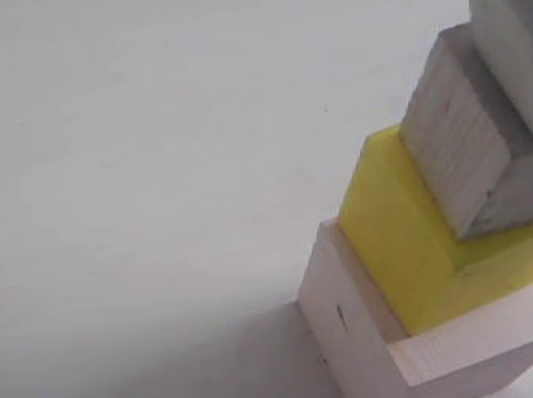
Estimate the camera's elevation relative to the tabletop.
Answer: The camera is at 36.8 centimeters.
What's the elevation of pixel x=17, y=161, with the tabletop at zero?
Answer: Its height is 0.0 centimeters.
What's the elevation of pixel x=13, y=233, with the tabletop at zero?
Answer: It's 0.0 centimeters up.
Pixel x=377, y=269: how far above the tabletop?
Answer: It's 9.0 centimeters up.
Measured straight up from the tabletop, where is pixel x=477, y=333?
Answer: Its height is 7.8 centimeters.
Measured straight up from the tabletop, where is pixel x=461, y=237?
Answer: Its height is 14.2 centimeters.
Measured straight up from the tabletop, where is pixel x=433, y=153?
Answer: Its height is 16.0 centimeters.
